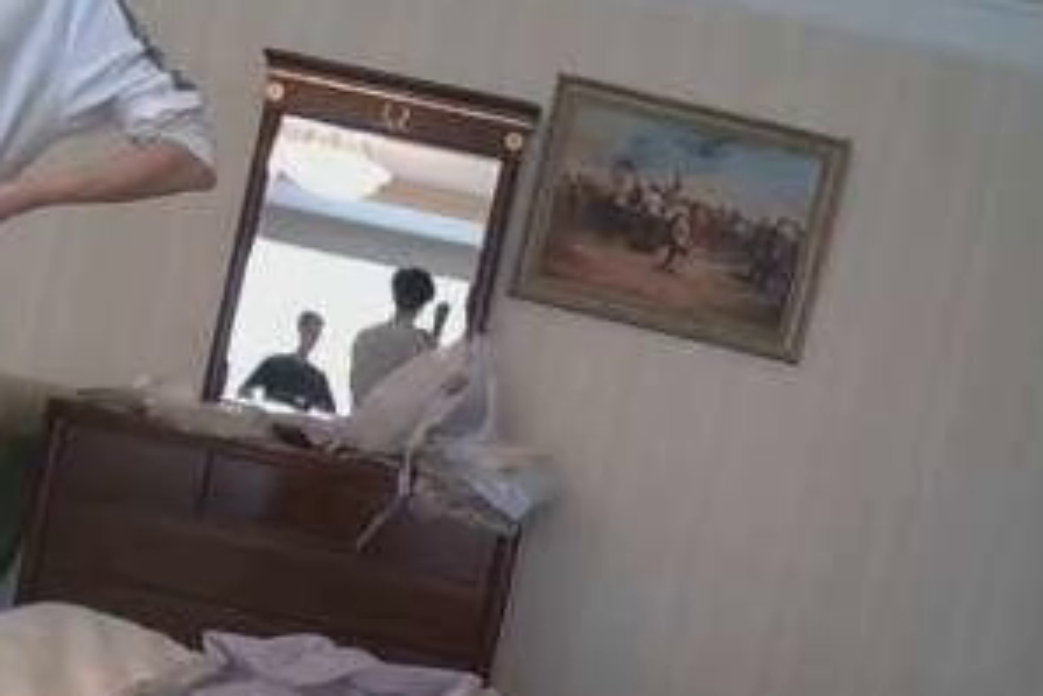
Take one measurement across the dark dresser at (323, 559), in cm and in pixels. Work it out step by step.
True span ≈ 113.2 cm
Opposite edges: (38, 499), (507, 598)
Apparent span = √((507 − 38)² + (598 − 499)²) = 479 px
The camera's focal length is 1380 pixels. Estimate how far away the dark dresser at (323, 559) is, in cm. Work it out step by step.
Distance from the camera = focal length × true span ÷ apparent span = 1380 × 113.2 ÷ 479 = 326.1 cm
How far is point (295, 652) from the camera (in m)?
1.393
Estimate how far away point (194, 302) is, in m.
3.637
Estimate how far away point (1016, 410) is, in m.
3.655
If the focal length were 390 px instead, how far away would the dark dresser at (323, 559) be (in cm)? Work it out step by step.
Distance from the camera = focal length × true span ÷ apparent span = 390 × 113.2 ÷ 479 = 92.2 cm
